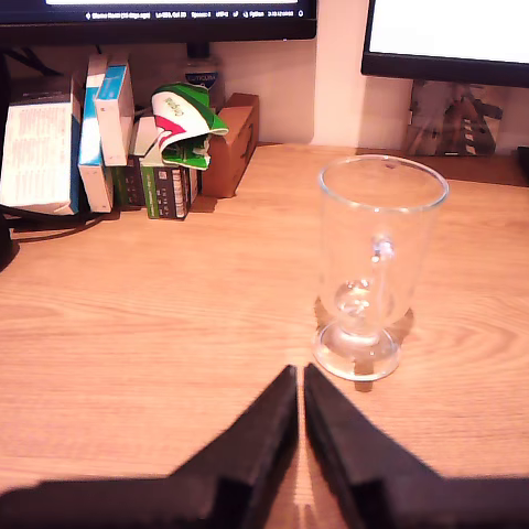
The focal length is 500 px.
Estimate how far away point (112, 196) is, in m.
0.423
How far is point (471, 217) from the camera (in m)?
0.449
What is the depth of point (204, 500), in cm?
5.5
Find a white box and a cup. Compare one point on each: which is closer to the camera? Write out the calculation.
White box: pixel (115, 98), depth ≈ 38.1 cm
Cup: pixel (371, 278), depth ≈ 23.5 cm
Compare the depths: 23.5 < 38.1
Closer: cup
